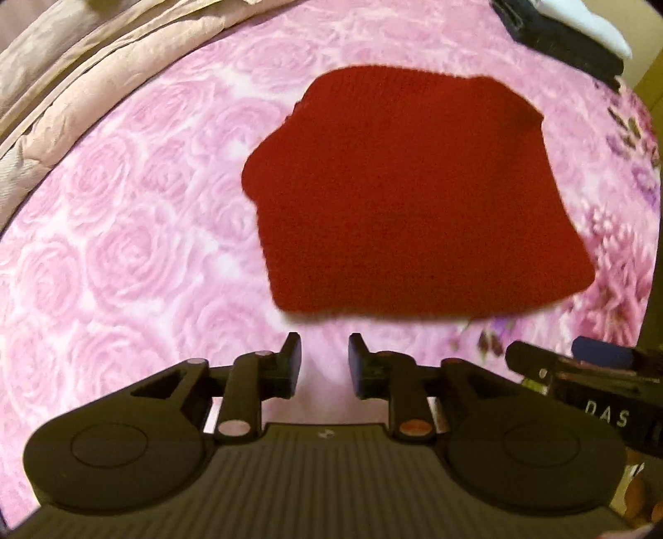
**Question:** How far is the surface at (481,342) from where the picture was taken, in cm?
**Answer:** I'd estimate 23 centimeters.

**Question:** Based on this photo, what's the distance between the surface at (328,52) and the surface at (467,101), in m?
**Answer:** Estimated: 0.24 meters.

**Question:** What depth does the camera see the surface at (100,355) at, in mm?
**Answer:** 233 millimeters from the camera.

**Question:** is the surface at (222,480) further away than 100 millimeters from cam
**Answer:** no

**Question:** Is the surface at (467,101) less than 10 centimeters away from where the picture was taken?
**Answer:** no

